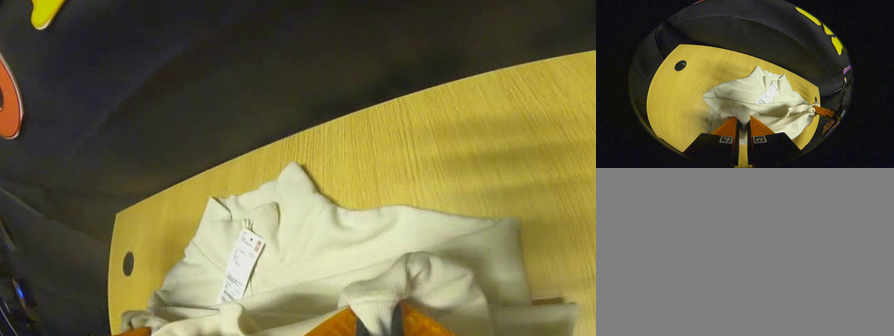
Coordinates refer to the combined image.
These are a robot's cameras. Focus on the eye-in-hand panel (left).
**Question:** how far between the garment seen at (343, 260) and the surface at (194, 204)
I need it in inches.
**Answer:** Just about 12.3 inches.

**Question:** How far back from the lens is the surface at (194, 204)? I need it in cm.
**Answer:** The depth is 47.4 centimetres.

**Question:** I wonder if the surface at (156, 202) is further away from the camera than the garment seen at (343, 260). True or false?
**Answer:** true

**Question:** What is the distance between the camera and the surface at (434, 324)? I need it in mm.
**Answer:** Approximately 99 millimetres.

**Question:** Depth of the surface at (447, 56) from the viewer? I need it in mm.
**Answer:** About 274 millimetres from the camera.

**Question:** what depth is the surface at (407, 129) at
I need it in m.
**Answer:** Its depth is about 0.300 metres.

